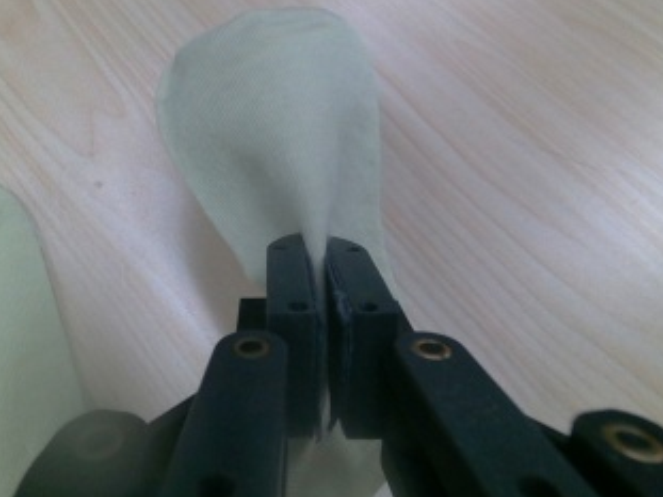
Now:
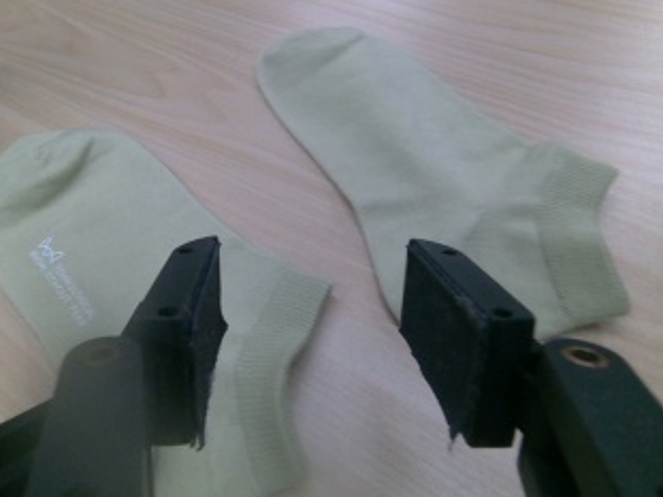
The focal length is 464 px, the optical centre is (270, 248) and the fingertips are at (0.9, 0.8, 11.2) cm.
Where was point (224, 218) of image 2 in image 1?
[85, 374]
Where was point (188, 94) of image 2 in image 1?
[121, 167]
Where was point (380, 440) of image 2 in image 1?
out of view
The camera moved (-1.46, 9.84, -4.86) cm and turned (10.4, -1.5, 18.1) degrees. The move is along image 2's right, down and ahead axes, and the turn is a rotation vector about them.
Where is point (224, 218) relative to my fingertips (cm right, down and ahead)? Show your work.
Match in image 1: (85, 374)
Lens distortion: small
With the camera's turn undone = (85, 374) rotated by (-10.4, 1.5, -18.1) degrees = (150, 522)
Parallax in y = 522 - 218 = 304 px
Pixels from centre = 522 - 248 = 274 px
Depth = (focal length * move down - pixels from centre * move ahead) / parallax = (464 * 9.84 - 274 * (-4.86)) / 304 = (4565.76 - (-1331.64)) / 304 = 5897.4 / 304 = 19.4 cm
Right of the camera = (x - centre x) * depth / focal length = (224 - 270) * 19.4 / 464 = -1.9 cm
Down from the camera = (y - centre y) * depth / focal length = (218 - 248) * 19.4 / 464 = -1.3 cm
From the fingertips = (right, down, depth) - fingertips = (-1.9, -1.3, 19.4) - (0.9, 0.8, 11.2) = (-2.8, -2.1, 8.2) cm
Between the fingers? no
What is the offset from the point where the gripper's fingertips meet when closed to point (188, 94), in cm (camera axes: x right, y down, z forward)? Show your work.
Match in image 1: (121, 167)
Lens distortion: small
With the camera's turn undone = (121, 167) rotated by (-10.4, 1.5, -18.1) degrees = (131, 298)
Parallax in y = 298 - 94 = 204 px
Pixels from centre = 298 - 248 = 50 px
Depth = (focal length * move down - pixels from centre * move ahead) / parallax = (464 * 9.84 - 50 * (-4.86)) / 204 = (4565.76 - (-243)) / 204 = 4808.76 / 204 = 23.6 cm
Right of the camera = (x - centre x) * depth / focal length = (188 - 270) * 23.6 / 464 = -4.2 cm
Down from the camera = (y - centre y) * depth / focal length = (94 - 248) * 23.6 / 464 = -7.8 cm
From the fingertips = (right, down, depth) - fingertips = (-4.2, -7.8, 23.6) - (0.9, 0.8, 11.2) = (-5.1, -8.6, 12.4) cm
Between the fingers? no
